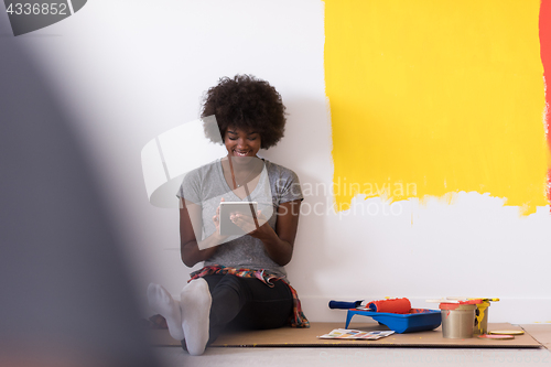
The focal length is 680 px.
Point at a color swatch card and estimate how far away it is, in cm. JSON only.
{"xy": [355, 334], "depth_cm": 240.3}
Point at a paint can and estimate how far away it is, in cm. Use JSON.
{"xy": [457, 320], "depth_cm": 234.0}
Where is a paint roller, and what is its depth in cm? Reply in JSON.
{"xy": [376, 305], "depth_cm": 258.6}
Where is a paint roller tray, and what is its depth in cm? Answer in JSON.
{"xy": [402, 320], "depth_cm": 246.9}
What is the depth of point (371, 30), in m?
2.93
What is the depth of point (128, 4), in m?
3.02
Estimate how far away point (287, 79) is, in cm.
296.4
